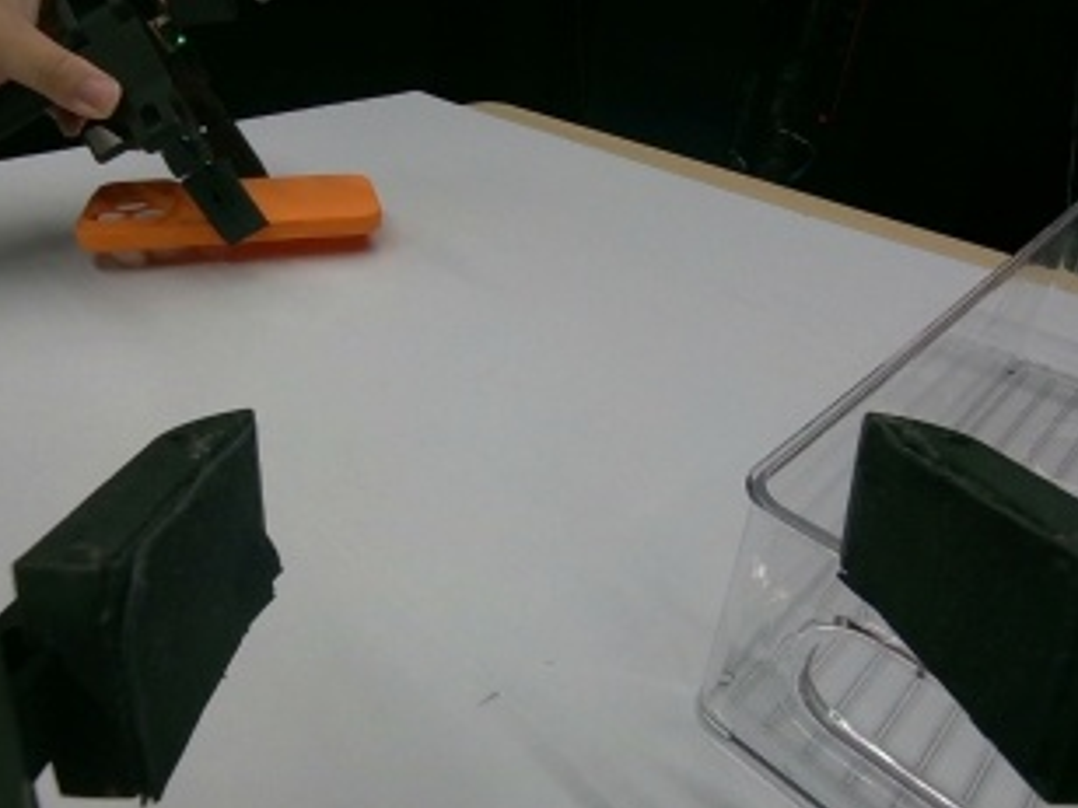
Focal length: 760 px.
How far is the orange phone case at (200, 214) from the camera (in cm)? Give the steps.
Actual size ≈ 14.6 cm
Endpoints: (81, 218), (379, 210)
Apparent size = √((379 − 81)² + (218 − 210)²) = 298 px
Distance from the camera = focal length × actual size ÷ apparent size = 760 × 14.6 ÷ 298 = 37.2 cm
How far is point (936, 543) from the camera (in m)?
0.08
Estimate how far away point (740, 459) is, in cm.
27.2
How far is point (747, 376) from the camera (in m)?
0.32
